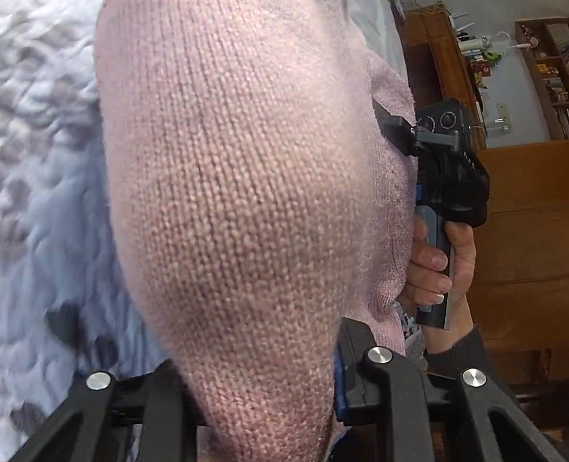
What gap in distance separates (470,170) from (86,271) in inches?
10.73

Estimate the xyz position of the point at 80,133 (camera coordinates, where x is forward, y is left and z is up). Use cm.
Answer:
(14.4, 11.5, 5.3)

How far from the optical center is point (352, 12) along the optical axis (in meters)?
0.544

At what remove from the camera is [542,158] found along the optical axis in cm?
125.2

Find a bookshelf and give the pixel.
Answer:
(562, 82)

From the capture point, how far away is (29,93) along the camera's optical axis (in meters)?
0.113

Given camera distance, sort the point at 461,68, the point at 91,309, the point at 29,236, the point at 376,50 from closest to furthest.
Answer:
the point at 29,236 → the point at 91,309 → the point at 376,50 → the point at 461,68

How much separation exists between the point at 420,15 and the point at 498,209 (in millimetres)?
1479

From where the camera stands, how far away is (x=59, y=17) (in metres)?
0.121

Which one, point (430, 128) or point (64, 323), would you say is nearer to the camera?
point (64, 323)

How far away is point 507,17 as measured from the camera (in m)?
1.563

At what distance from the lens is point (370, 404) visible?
70mm

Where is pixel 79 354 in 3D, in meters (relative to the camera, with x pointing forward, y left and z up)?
(0.132, 0.108, -0.067)

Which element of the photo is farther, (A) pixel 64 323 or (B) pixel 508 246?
(B) pixel 508 246

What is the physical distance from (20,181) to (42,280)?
0.049m

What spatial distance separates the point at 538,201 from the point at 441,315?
5.215 feet

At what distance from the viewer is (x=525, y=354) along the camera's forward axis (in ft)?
4.118

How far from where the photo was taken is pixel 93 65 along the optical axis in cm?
14.9

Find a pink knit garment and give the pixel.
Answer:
(232,153)
